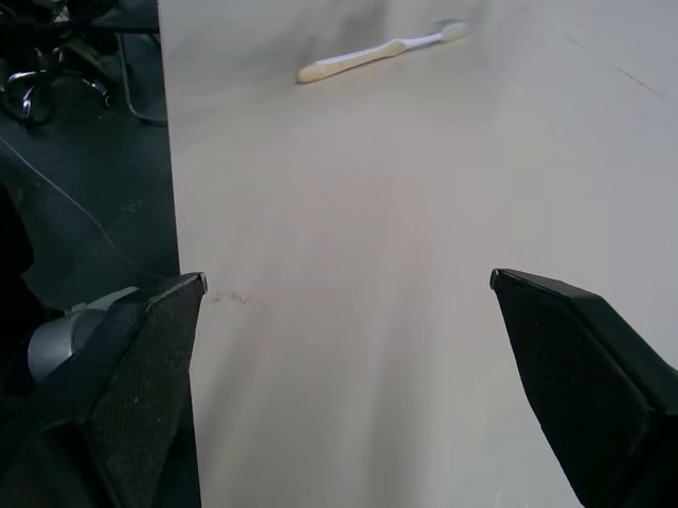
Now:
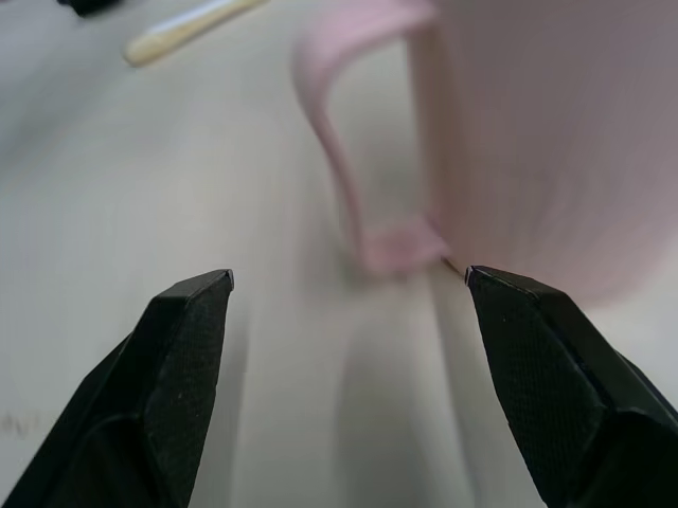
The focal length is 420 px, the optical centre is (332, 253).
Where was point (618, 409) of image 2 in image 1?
on the gripper
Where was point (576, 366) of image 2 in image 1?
on the gripper
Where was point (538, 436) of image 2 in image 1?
on the gripper
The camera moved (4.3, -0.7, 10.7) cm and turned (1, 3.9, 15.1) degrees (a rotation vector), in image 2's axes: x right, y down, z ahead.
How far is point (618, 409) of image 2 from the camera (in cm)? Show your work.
Match in image 1: it moves with the camera, so can't triangulate
Depth by eye ≈ 5.6 cm
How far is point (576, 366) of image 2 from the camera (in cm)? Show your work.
Match in image 1: it moves with the camera, so can't triangulate
Depth by eye ≈ 6.1 cm
